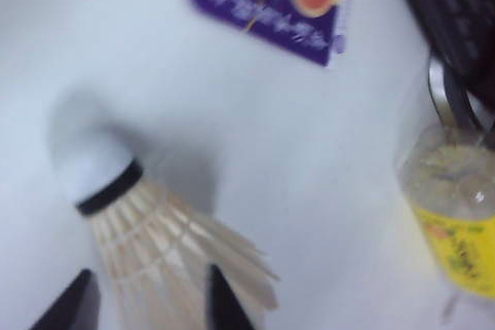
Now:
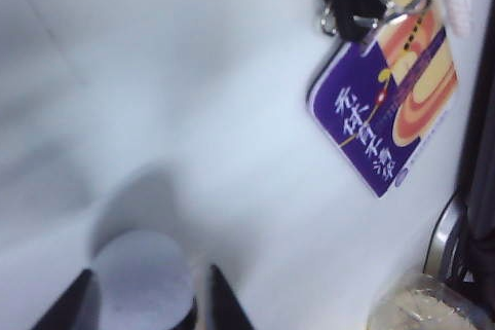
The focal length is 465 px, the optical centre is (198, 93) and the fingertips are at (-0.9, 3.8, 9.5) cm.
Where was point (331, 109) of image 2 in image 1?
[211, 4]
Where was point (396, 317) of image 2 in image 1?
[425, 173]
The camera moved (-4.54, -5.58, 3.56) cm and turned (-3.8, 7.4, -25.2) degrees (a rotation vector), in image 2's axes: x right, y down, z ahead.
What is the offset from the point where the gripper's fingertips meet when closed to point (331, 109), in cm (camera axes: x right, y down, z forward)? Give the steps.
Same point in image 1: (211, 4)
Lens distortion: small
Corrected for the turn = (211, 4) rotated by (3.8, -7.4, 25.2) degrees = (197, -26)
Shift in y = -26 - 109 = -135 px
Pixels from centre = -26 - 93 = -119 px
Depth = (focal length × move down - pixels from centre × move ahead) / shift = (465 × (-5.58) - (-119) × 3.56) / (-135) = (-2594.7 - (-423.64)) / (-135) = -2171.06 / (-135) = 16.1 cm
Right of the camera = (x - centre x) × depth / focal length = (331 - 198) × 16.1 / 465 = 4.6 cm
Down from the camera = (y - centre y) × depth / focal length = (109 - 93) × 16.1 / 465 = 0.6 cm
Offset = (right, down, depth) - fingertips = (4.6, 0.6, 16.1) - (-0.9, 3.8, 9.5) = (5.5, -3.2, 6.6) cm
If I closed now, would that point be between the fingertips? no
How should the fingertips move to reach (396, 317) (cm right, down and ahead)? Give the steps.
Same point in image 1: (425, 173)
Lens distortion: small
Corrected for the turn = (425, 173) rotated by (3.8, -7.4, 25.2) degrees = (309, 210)
Shift in y = 210 - 317 = -107 px
Pixels from centre = 210 - 93 = 117 px
Depth = (focal length × move down - pixels from centre × move ahead) / shift = (465 × (-5.58) - 117 × 3.56) / (-107) = (-2594.7 - 416.52) / (-107) = -3011.22 / (-107) = 28.1 cm
Right of the camera ≈ 11.9 cm
Down from the camera ≈ 13.4 cm
Offset = (right, down, depth) - fingertips = (11.9, 13.4, 28.1) - (-0.9, 3.8, 9.5) = (12.8, 9.6, 18.6) cm
If I closed now, would that point be between the fingertips? no
